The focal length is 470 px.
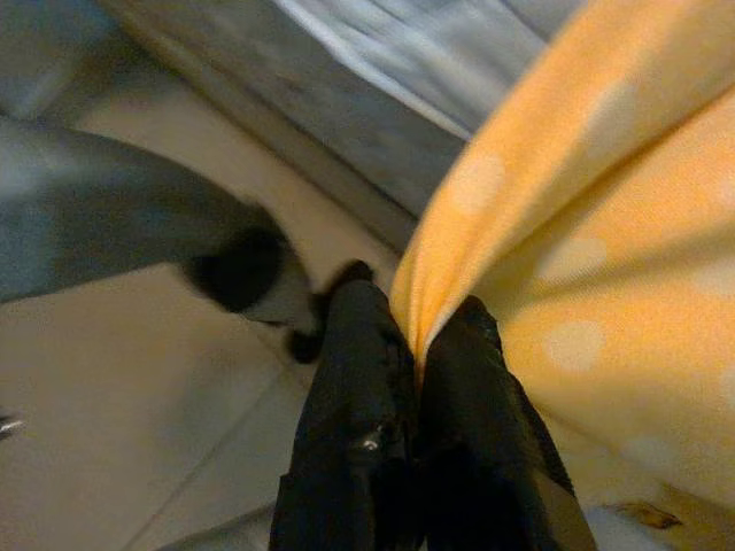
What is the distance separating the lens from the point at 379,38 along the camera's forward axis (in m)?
0.211

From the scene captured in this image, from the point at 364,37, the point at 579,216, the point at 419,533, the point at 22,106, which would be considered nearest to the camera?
the point at 419,533

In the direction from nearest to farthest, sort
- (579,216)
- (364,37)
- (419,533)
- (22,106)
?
(419,533)
(579,216)
(364,37)
(22,106)

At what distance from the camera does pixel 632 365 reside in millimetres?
81

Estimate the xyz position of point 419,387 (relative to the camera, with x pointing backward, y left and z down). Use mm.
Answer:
(-71, -8, 17)

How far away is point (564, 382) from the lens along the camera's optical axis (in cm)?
8.8

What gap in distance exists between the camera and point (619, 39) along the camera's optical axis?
0.064 meters

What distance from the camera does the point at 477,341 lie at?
2.78 inches

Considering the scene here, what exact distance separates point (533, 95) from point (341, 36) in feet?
0.602

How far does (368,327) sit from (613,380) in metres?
0.047

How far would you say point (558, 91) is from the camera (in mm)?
67

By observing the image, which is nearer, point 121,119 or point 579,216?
point 579,216

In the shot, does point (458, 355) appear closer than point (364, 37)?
Yes

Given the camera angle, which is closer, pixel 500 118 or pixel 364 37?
pixel 500 118

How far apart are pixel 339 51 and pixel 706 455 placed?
0.220 m

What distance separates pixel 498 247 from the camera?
0.071 metres

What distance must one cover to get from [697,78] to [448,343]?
0.054 m

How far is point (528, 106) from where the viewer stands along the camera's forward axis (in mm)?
68

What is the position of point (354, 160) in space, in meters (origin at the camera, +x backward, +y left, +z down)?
(-0.473, 0.011, -0.114)

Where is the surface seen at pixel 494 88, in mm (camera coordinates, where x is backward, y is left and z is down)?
(-185, -51, -73)

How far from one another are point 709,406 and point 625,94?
0.049 metres

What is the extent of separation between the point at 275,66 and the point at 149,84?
65.4cm

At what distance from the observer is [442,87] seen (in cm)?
20.4
